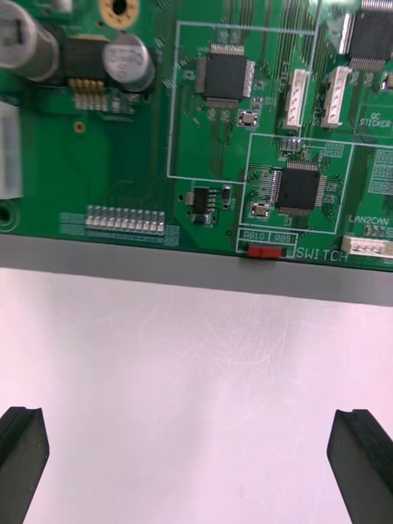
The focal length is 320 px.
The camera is 9.3 inches above the work surface.
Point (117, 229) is 5.7 inches above the work surface.
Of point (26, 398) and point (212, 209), point (26, 398) is lower.
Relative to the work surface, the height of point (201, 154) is 5.8 inches.
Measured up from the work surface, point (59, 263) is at 5.7 inches.
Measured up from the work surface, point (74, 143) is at 5.8 inches.
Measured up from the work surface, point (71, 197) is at 5.8 inches.
